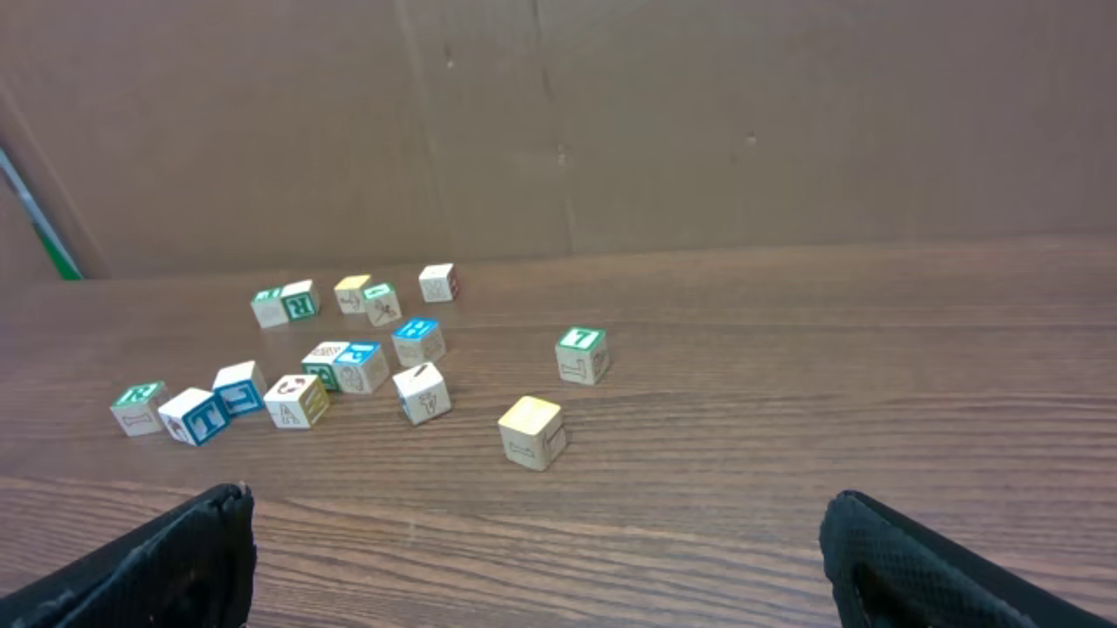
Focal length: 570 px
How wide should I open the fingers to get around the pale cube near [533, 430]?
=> Approx. 4.6 cm
